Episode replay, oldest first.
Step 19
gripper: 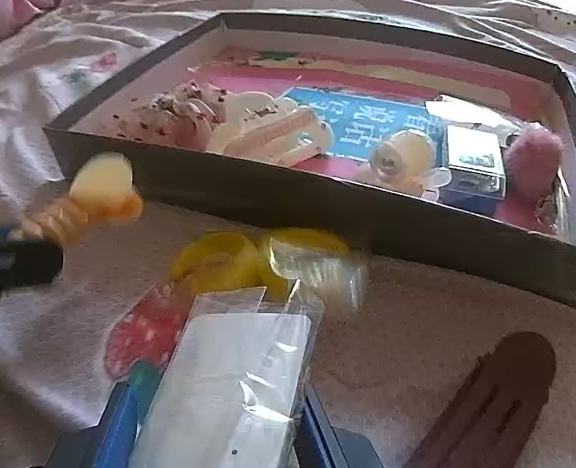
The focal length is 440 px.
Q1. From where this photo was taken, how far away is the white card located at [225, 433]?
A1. 9.5 cm

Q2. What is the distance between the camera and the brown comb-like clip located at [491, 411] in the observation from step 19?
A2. 12.5 cm

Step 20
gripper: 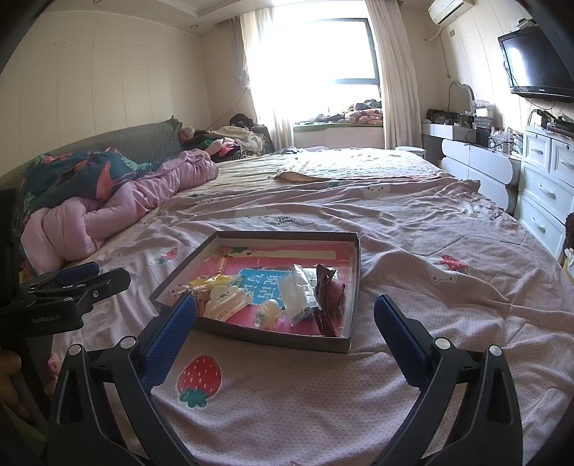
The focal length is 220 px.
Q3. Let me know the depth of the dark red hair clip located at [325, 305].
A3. 26.2 cm

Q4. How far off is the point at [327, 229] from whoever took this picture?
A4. 48.5 cm

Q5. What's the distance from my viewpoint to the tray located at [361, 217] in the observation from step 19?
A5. 17.9 cm

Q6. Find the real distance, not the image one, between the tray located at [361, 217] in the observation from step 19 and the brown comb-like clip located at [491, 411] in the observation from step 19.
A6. 9.0 cm

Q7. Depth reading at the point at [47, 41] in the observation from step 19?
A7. 50.3 cm

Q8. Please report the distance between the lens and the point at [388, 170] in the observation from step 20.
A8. 90.0 cm

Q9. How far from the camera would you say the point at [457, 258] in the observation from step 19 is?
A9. 17.1 cm

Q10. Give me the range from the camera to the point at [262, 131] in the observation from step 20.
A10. 260.6 cm

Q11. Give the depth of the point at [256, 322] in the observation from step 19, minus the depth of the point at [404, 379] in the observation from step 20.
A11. -3.6 cm

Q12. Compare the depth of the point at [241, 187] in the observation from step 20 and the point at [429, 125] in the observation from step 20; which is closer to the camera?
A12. the point at [241, 187] in the observation from step 20

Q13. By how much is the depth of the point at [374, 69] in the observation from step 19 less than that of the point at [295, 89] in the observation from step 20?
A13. 229.9 cm

